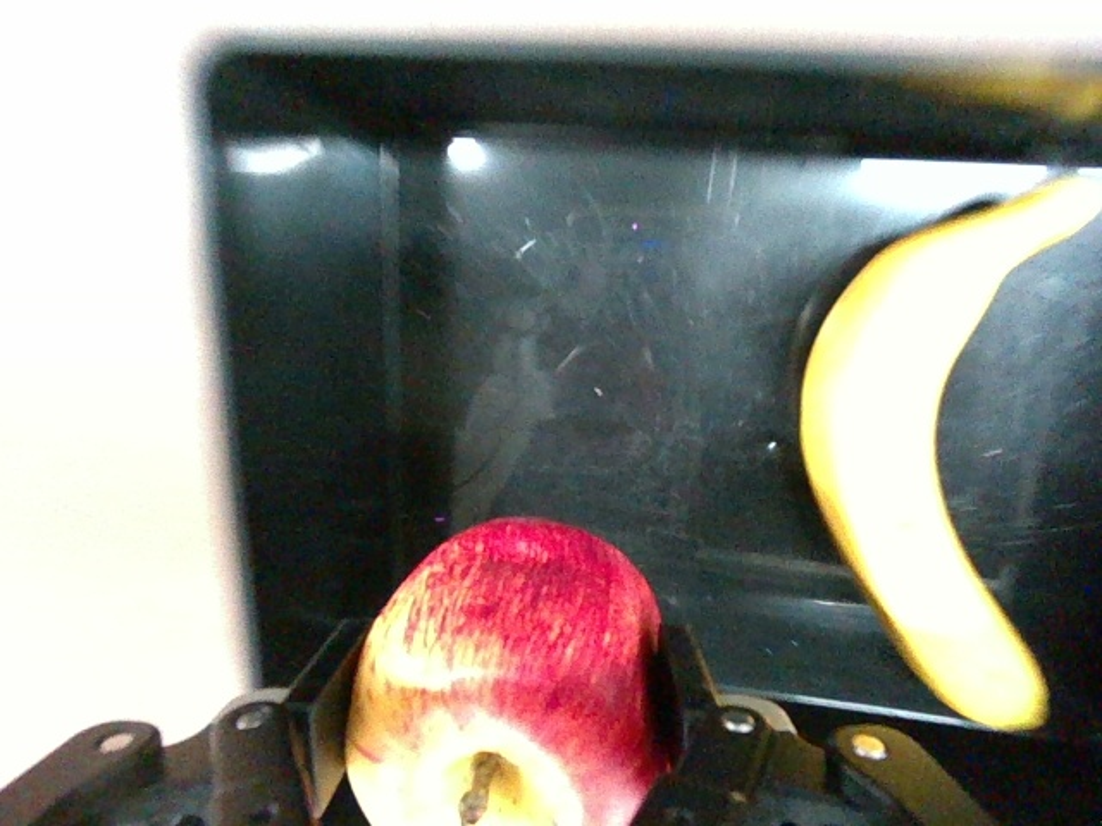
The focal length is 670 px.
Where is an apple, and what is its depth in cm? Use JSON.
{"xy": [503, 709], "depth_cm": 12.0}
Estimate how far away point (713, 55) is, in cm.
14.7
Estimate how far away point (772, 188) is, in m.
0.226
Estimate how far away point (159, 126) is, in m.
0.255
